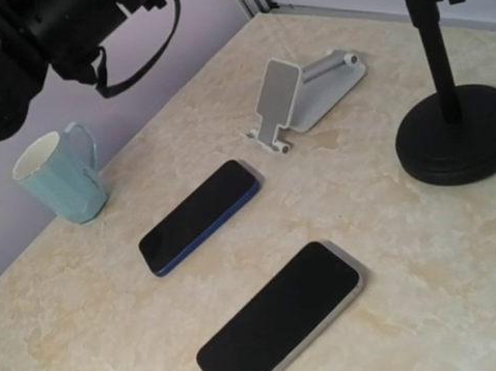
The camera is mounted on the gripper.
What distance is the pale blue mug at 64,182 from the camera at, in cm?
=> 65.2 centimetres
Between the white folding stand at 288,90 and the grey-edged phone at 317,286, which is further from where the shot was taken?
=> the white folding stand
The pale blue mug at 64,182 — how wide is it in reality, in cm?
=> 12.5 centimetres
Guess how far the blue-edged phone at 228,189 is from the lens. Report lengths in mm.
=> 562 millimetres
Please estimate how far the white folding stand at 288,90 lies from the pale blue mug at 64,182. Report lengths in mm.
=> 299 millimetres
